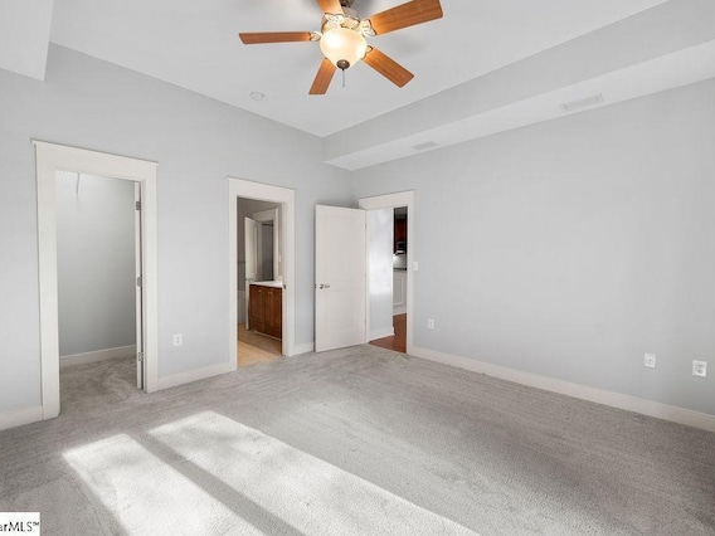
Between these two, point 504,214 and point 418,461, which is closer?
point 418,461

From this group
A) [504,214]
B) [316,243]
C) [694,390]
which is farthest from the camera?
[316,243]

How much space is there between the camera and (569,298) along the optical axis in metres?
3.20

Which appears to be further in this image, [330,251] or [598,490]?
[330,251]

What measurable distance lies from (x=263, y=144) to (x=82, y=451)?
11.0 ft

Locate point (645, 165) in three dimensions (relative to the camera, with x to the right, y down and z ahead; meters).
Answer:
(2.38, -0.85, 2.74)

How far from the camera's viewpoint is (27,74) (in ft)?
8.89

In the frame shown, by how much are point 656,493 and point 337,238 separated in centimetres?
395

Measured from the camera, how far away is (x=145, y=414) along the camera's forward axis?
9.41 ft

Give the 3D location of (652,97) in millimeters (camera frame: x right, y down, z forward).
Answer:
(2396, -1383, 2689)

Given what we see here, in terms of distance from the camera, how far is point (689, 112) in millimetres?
2539

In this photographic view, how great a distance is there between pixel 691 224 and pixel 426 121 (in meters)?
2.44

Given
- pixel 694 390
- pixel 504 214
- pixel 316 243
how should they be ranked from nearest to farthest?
pixel 694 390 < pixel 504 214 < pixel 316 243

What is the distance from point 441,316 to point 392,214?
2039 millimetres

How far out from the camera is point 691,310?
8.40 ft

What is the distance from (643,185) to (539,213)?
84 centimetres

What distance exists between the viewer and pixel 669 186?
2.64 m

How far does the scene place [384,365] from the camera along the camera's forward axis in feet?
13.5

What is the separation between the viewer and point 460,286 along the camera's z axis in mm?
4046

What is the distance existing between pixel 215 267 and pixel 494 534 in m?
3.36

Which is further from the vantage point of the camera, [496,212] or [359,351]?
[359,351]

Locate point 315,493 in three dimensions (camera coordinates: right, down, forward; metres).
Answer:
(-0.23, 1.24, 1.90)

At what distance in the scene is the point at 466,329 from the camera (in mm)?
3989
